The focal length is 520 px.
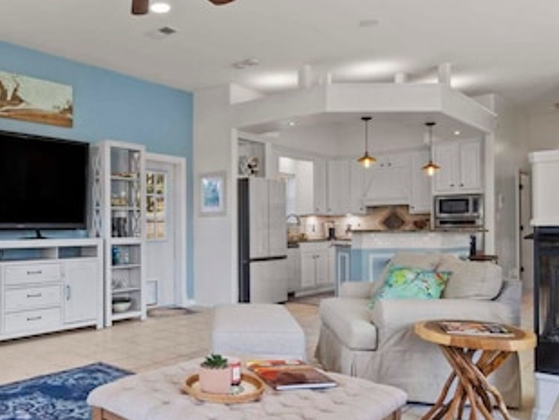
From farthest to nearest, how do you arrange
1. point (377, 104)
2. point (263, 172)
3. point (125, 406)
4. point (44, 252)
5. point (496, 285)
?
point (263, 172), point (377, 104), point (44, 252), point (496, 285), point (125, 406)

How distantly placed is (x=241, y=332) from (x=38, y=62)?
12.3ft

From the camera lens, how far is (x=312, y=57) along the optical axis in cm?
586

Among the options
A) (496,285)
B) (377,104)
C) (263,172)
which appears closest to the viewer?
(496,285)

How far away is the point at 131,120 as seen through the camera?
6128 mm

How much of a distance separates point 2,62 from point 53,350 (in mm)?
2852

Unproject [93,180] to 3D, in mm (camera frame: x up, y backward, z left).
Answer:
(323, -5293, 2009)

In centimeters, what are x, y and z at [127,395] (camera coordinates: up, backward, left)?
(-69, -183, 57)

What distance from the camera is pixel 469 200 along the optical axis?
8178 millimetres

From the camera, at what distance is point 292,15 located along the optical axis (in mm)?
4663

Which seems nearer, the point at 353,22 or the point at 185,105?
the point at 353,22

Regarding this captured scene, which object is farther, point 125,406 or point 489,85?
point 489,85

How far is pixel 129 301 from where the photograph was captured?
18.4ft

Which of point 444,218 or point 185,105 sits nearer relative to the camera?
point 185,105

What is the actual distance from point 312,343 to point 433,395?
1.63 metres

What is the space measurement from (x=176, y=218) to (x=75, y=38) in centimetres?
274

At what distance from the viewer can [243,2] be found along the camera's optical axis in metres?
4.32

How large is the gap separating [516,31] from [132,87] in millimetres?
4007

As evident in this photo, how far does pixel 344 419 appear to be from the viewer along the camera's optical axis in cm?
178

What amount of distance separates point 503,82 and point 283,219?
10.7ft

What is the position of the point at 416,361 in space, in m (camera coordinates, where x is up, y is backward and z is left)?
(-0.91, -3.31, -0.78)

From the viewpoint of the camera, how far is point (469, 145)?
8232 mm

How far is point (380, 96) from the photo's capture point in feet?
19.6
